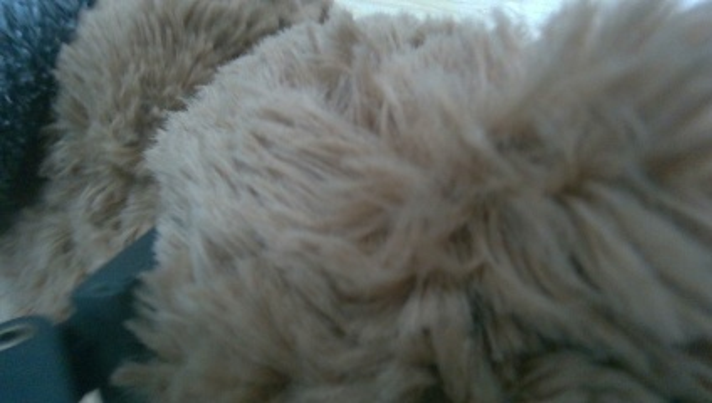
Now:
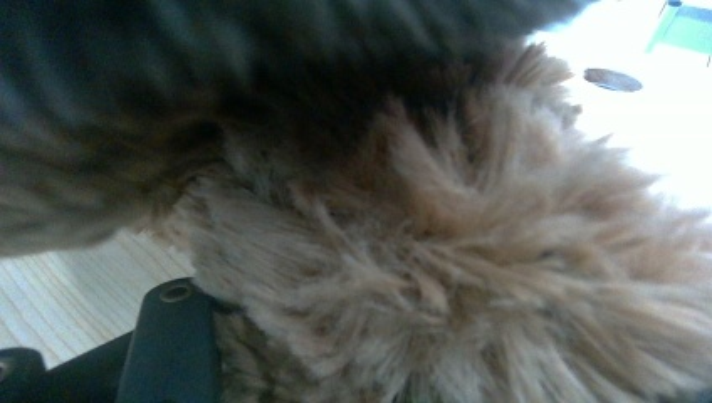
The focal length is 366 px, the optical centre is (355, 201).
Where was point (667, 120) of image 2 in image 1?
out of view
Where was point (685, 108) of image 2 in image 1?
out of view
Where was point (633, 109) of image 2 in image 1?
out of view
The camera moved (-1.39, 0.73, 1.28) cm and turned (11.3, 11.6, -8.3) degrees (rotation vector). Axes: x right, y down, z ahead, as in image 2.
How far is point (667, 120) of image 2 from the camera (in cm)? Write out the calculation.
Match in image 1: out of view, so can't triangulate
Estimated depth: about 27.3 cm
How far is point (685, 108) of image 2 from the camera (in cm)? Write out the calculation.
Match in image 1: out of view, so can't triangulate
Estimated depth: about 28.5 cm
